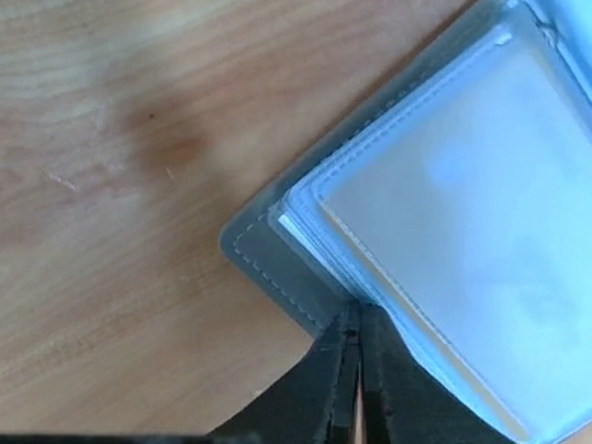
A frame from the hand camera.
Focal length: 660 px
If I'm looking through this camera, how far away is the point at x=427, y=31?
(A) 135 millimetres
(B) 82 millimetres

(A)

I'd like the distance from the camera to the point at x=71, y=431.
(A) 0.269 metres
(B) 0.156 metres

(B)

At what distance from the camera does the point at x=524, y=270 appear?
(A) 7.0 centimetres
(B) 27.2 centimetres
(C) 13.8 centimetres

(C)

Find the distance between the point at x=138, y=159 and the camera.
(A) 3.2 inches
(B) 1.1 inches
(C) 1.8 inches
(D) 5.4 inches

(D)

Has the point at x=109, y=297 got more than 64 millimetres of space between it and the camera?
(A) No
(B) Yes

(B)

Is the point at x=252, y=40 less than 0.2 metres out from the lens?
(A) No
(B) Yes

(B)

